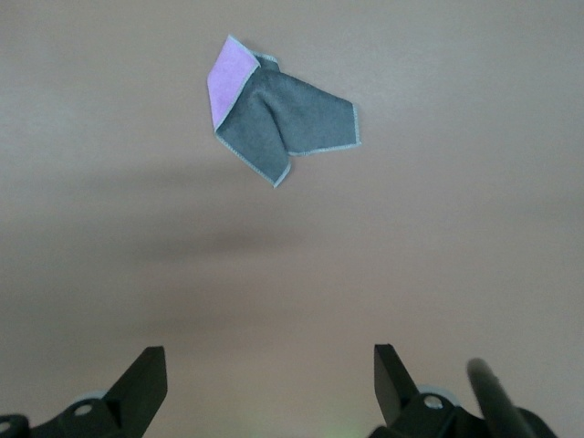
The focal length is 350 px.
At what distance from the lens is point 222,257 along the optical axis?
21.94 inches

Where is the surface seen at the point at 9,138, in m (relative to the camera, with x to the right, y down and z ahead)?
(-0.410, -0.118, 0.504)

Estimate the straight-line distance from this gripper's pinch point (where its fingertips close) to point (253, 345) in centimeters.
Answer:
46.7

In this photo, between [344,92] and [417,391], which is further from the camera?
[344,92]

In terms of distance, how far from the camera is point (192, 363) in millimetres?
609

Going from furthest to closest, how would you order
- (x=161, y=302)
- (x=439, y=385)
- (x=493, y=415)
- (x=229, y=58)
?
(x=439, y=385), (x=161, y=302), (x=229, y=58), (x=493, y=415)

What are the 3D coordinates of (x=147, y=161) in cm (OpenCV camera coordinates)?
(-21.5, -8.7, 51.5)

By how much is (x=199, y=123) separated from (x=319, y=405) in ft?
1.720

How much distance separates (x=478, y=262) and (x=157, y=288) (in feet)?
1.702

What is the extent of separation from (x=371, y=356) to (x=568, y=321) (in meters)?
0.338

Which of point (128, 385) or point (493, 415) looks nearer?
point (493, 415)

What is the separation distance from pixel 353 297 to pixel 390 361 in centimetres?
45.6

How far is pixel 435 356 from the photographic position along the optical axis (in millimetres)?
610

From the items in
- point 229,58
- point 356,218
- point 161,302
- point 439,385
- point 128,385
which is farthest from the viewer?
point 439,385

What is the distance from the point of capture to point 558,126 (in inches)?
19.88

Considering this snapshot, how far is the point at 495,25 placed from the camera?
0.469 m

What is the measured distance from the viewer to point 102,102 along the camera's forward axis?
0.492m

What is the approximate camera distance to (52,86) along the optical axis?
486mm

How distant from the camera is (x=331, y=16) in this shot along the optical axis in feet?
1.529

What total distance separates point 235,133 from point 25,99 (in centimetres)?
29.7

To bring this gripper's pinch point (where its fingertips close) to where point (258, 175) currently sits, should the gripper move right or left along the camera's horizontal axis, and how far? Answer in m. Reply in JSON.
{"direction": "left", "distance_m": 0.042}

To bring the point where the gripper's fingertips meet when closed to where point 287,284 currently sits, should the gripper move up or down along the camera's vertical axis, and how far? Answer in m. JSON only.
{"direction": "down", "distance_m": 0.043}

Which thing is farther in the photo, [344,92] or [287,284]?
[287,284]

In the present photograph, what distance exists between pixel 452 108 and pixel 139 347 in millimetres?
624

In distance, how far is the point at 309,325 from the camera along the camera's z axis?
0.591 metres

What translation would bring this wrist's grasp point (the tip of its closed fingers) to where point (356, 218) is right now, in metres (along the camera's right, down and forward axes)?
(0.106, -0.063, 0.377)

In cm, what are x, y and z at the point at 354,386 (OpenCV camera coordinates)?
(10.7, 29.5, 62.5)
